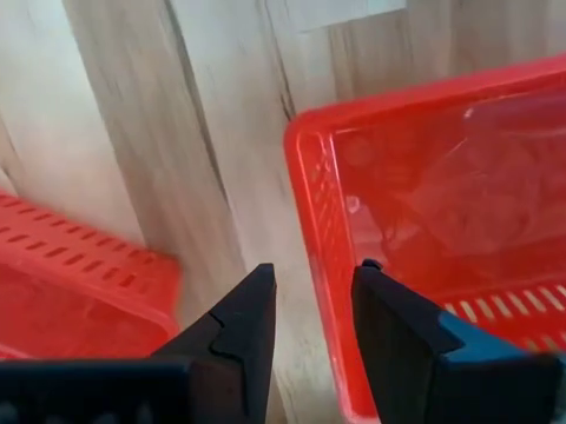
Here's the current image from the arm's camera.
Question: Compare the depth of the point at (13, 284) and the point at (31, 44). Which is farther?
Answer: The point at (13, 284)

Question: camera to the point at (7, 100) distance pls
Answer: Approximately 16.3 cm

Question: Estimate the distance that separates the point at (538, 38) and the point at (276, 165).
Answer: Approximately 11.5 cm

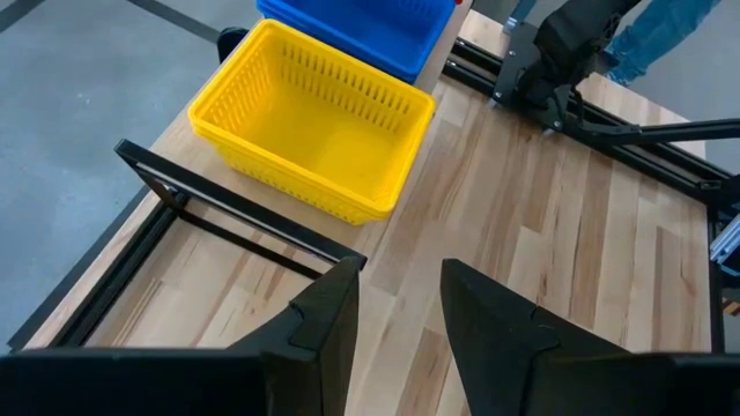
Question: Compare the depth of the point at (197, 29) and the point at (676, 290). Which is farther?
Answer: The point at (197, 29)

Question: camera to the point at (302, 93) distance pls
Answer: Approximately 34.6 cm

Question: Estimate the distance that separates the point at (302, 93) and the point at (676, 290).
Answer: Approximately 60.9 cm

